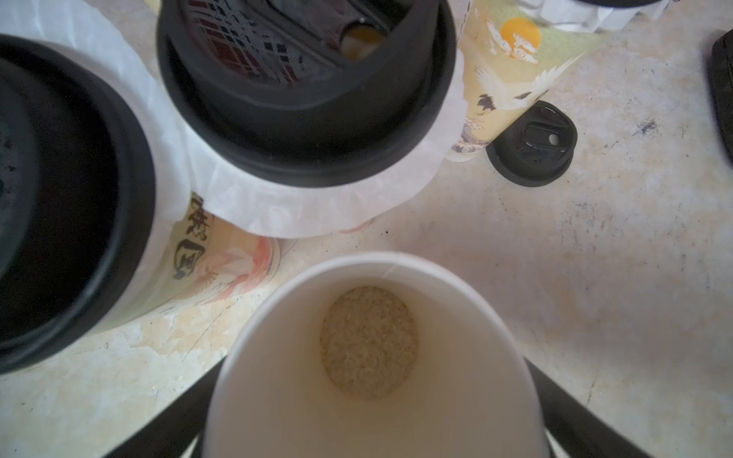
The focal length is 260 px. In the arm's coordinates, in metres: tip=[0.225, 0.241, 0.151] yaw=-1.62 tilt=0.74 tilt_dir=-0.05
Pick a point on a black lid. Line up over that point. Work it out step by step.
Black lid: pixel (77, 197)
Where the gripper would land: (369, 330)
Error right in the picture ≈ -0.074 m
Error up in the picture ≈ 0.046 m
Picture right, in the arm's axes = (cos(yaw), sin(yaw)) = (cos(-1.62), sin(-1.62)) = (-0.049, -0.999)
Picture up, in the arm's axes = (-sin(yaw), cos(yaw)) = (0.999, -0.049)
Move = error right × picture right + error up × picture up = -0.074 × (-0.049, -0.999) + 0.046 × (0.999, -0.049) = (0.050, 0.072) m
Target = tip + move = (0.225, 0.241) + (0.050, 0.072) = (0.275, 0.313) m
Distance to move = √(0.050² + 0.072²) = 0.088 m
Lined up to begin with (within 0.02 m)? 0.088 ≥ 0.02, so no
